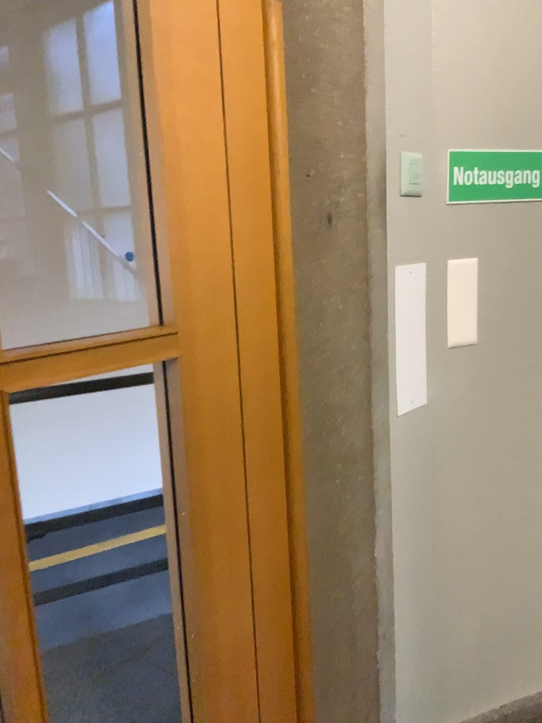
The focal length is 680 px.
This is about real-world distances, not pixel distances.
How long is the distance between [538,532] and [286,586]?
78 centimetres

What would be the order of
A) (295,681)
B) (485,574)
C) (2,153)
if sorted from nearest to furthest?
(2,153) < (295,681) < (485,574)

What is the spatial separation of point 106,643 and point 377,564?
4.47 feet

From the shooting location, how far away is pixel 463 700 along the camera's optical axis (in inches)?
71.6

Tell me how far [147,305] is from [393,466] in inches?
27.7

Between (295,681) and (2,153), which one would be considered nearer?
(2,153)

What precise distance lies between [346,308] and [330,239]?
0.14m

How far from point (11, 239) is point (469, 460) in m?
1.21

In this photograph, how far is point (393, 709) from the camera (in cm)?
155

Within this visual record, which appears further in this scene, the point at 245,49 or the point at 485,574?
the point at 485,574

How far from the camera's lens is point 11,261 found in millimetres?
994

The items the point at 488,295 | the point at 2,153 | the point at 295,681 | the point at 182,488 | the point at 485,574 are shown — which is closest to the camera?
the point at 2,153

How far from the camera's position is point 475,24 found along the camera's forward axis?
4.99ft

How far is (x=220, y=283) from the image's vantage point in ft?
4.22

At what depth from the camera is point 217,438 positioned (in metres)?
1.32

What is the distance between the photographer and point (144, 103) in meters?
1.12

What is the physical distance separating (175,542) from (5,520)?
37cm

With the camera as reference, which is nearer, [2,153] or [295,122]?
[2,153]

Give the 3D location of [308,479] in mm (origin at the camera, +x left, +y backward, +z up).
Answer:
(-81, -1458, -254)

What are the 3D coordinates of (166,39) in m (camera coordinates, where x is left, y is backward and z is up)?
(0.17, -1.13, 0.54)

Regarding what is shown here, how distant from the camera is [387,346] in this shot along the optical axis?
4.53 ft

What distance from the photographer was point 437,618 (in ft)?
5.66

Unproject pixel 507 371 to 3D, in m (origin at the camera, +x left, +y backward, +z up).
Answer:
(-0.60, -1.71, -0.03)
